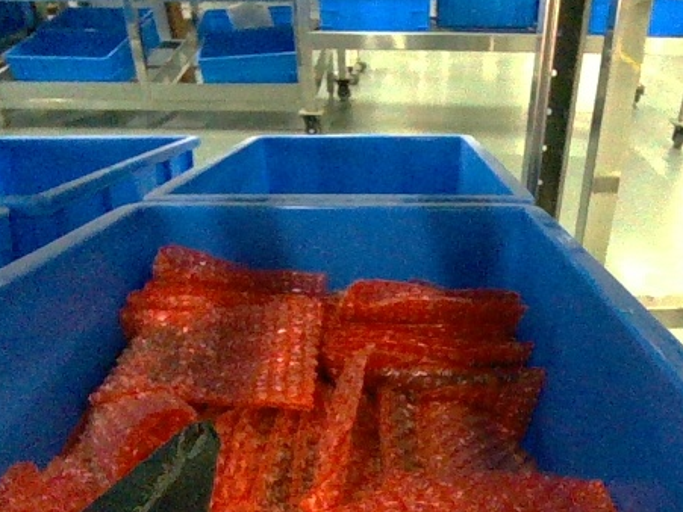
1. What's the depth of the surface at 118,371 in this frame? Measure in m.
Approx. 0.399 metres
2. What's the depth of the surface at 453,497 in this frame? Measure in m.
Approx. 0.248 metres
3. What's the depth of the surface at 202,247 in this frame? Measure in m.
Approx. 0.526 metres
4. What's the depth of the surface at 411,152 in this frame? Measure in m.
Approx. 0.962 metres
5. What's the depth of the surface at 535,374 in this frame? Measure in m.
Approx. 0.398 metres
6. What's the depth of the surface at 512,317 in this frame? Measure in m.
Approx. 0.430 metres
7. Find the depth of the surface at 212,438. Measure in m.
Approx. 0.099 metres
